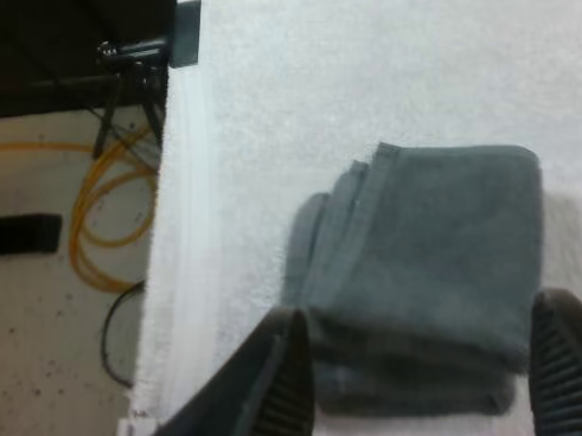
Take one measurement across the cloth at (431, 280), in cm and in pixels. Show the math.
Actual span ~ 16.9 cm
Opposite edges: (286, 279), (538, 281)
Span in pixels = sqrt((538 - 286)**2 + (281 - 279)**2) = 252 px
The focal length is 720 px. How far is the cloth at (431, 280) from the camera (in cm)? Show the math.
Depth = focal length * actual span / span in pixels = 720 * 16.9 / 252 = 48.3 cm
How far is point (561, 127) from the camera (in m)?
0.536
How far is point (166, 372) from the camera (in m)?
0.499
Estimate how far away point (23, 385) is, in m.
1.265
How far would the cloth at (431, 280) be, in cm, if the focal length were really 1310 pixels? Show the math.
Depth = focal length * actual span / span in pixels = 1310 * 16.9 / 252 = 87.9 cm
